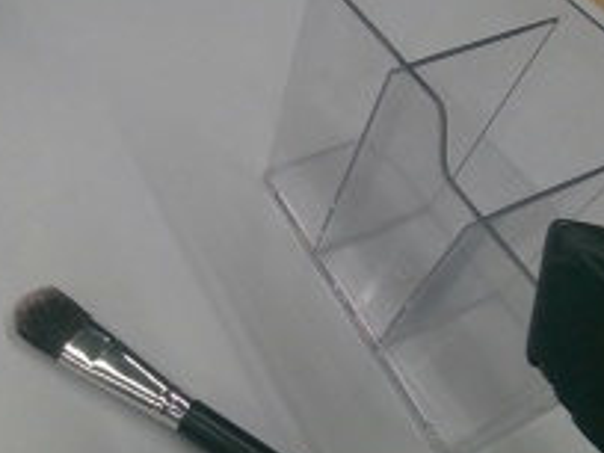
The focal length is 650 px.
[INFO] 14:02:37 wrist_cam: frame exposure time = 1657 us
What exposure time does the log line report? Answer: The log line reports an exposure time of 1657 us.
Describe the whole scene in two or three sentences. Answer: A dark-handled makeup brush with a shiny silver ferrule lies on a plain pale grey surface. Near it is a clear plastic organizer split into compartments by dividers. A dark object, probably part of the gripper, juts in from the right edge.
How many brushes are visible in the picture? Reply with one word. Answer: One
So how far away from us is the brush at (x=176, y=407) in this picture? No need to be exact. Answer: 20cm
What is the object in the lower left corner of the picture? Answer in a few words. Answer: A makeup brush
